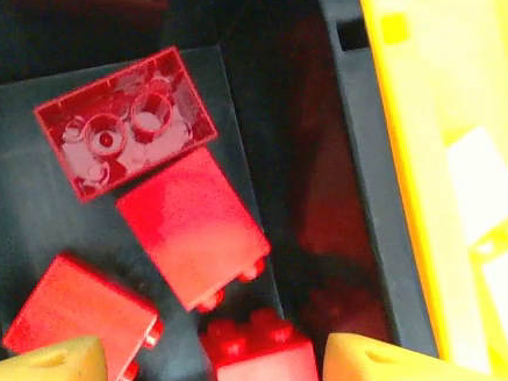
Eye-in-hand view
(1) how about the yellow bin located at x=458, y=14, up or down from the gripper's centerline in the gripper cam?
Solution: up
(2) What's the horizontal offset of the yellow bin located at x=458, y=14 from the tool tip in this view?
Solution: right 9.9 cm
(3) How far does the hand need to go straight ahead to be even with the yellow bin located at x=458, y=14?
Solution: about 12.7 cm
